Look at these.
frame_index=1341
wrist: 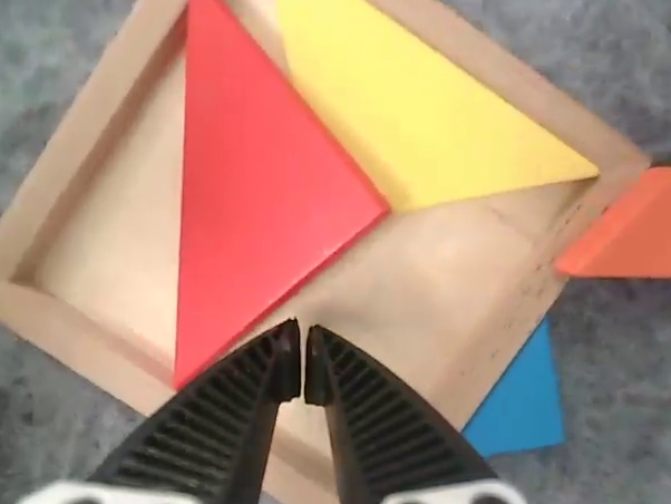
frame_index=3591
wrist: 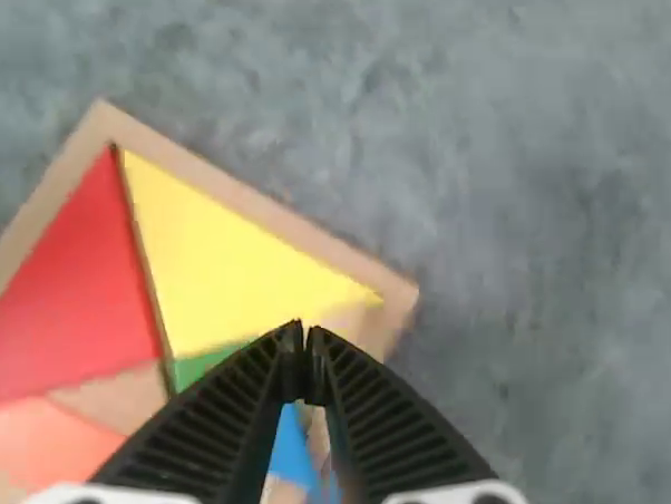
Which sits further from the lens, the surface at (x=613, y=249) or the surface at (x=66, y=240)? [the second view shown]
surface at (x=613, y=249)
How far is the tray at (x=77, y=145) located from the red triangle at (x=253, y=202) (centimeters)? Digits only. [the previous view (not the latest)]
4.5
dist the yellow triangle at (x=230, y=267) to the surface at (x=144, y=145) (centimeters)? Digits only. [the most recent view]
4.8
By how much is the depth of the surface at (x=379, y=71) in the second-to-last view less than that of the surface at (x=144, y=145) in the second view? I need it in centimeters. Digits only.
4.1
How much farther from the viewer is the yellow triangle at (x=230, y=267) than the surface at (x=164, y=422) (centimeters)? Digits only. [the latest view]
7.3
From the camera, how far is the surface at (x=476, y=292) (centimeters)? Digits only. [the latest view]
18.1
